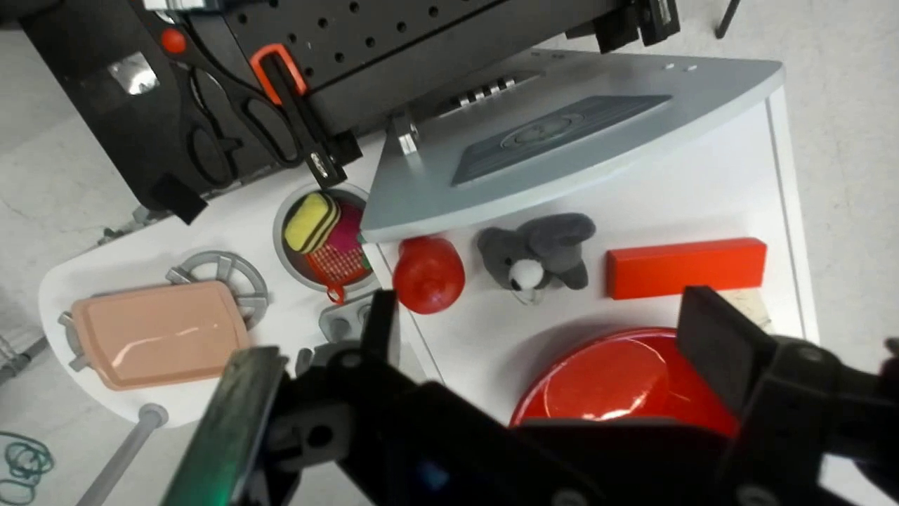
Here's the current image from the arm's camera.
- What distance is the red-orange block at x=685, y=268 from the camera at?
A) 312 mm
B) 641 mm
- A)
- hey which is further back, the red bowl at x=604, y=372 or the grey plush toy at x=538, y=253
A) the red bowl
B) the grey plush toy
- A)
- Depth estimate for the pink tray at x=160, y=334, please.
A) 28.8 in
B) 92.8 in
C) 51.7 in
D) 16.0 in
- A)
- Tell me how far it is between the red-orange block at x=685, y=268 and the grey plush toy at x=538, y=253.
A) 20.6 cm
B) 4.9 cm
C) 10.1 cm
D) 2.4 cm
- C)
